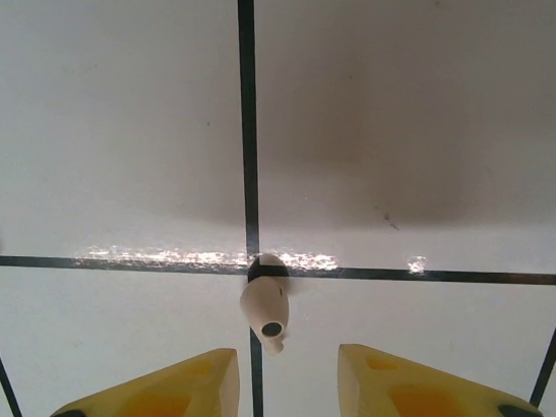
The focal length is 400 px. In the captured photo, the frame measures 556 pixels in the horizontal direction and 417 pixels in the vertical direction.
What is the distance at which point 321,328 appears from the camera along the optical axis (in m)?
0.133

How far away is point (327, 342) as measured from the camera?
136mm

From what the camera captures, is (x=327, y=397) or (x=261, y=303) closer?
(x=261, y=303)

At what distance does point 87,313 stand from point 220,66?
9.5 centimetres

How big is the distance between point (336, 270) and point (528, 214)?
57 millimetres

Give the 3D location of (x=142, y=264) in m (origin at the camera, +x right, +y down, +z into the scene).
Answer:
(-0.043, 0.018, 0.128)

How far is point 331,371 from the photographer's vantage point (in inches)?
5.54

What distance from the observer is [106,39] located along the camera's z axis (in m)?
0.102

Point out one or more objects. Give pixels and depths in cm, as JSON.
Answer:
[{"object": "tiled table", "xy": [441, 104], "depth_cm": 10.3}]

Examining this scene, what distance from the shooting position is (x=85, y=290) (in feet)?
0.439

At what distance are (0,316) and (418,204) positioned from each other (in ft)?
0.482

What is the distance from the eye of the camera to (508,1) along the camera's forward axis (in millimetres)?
93

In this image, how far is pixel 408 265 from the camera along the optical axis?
0.122 m

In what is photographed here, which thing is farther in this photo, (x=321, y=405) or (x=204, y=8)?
(x=321, y=405)

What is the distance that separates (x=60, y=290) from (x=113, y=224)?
1.36 inches

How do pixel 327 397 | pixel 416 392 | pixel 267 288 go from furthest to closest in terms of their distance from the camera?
pixel 327 397 → pixel 267 288 → pixel 416 392

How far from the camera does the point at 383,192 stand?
0.372 ft

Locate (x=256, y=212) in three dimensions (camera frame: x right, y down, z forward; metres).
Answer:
(-0.006, 0.001, 0.118)
